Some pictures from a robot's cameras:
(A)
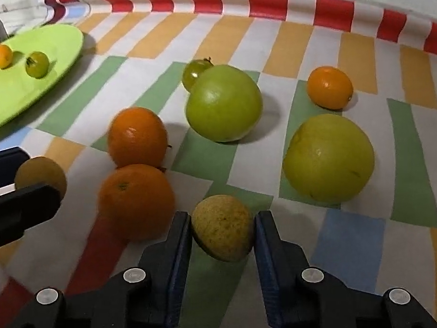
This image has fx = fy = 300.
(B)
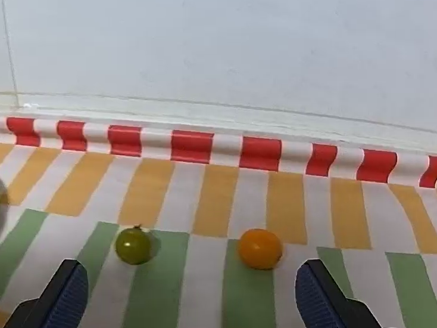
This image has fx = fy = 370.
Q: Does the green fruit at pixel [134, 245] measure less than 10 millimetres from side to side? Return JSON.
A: {"estimate": false}
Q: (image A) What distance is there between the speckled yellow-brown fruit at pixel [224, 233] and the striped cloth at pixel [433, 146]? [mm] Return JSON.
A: {"estimate_mm": 180}
